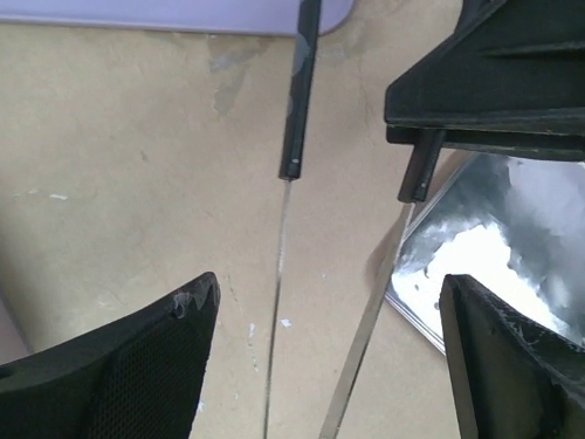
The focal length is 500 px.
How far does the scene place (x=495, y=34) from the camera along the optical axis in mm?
150

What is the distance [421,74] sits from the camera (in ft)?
0.510

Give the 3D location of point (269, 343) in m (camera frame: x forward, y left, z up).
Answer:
(0.330, 0.013, -0.079)

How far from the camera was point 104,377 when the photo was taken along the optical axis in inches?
3.35

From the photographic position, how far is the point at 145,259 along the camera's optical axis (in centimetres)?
32.4

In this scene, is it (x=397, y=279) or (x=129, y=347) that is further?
(x=397, y=279)

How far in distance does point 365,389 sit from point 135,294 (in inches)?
6.25

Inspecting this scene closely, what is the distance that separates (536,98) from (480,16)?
0.032m

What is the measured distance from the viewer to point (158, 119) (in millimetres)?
328

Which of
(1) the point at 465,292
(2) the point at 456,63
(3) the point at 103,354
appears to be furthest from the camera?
(2) the point at 456,63

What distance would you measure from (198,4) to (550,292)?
0.315 m

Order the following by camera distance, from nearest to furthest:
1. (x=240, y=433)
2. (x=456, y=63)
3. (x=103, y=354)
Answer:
(x=103, y=354)
(x=456, y=63)
(x=240, y=433)

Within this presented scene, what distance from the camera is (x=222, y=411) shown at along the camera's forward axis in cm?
32.6

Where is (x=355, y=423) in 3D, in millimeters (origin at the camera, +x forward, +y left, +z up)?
(334, -42, -134)

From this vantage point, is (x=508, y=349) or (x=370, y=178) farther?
(x=370, y=178)

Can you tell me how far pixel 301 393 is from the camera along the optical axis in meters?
0.331

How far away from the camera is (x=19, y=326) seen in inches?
12.41

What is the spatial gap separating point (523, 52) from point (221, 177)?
219mm

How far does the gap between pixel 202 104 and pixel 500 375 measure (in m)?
0.273

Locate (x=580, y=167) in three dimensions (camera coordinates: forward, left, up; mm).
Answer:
(353, -219, 39)

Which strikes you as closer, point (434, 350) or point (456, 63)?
point (456, 63)

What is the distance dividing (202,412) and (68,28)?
0.818 feet

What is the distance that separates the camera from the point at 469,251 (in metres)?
0.342
